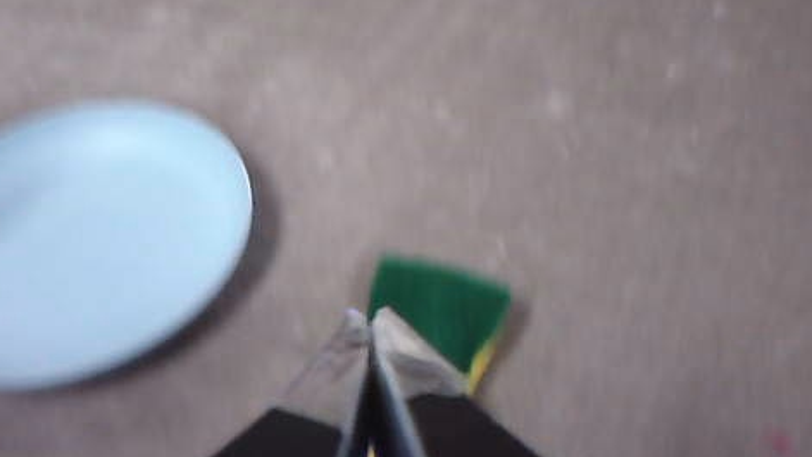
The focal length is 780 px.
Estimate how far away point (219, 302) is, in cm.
41.9
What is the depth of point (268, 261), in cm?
43.6
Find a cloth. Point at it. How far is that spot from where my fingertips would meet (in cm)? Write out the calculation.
Where the fingertips would meet: pixel (371, 335), depth ~ 13.4 cm
Cloth: pixel (442, 304), depth ~ 36.9 cm
Ahead = object depth - fingertip depth = 36.9 - 13.4 = 23.5 cm
Right of the fingertips ~ 3.3 cm
Down from the fingertips ~ 3.1 cm
Straight-line distance = sqrt(ahead**2 + right**2 + down**2) = sqrt(23.5**2 + 3.3**2 + 3.1**2) = 23.9 cm
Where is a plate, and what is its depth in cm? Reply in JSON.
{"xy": [68, 235], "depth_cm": 45.2}
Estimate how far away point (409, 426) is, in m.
0.09
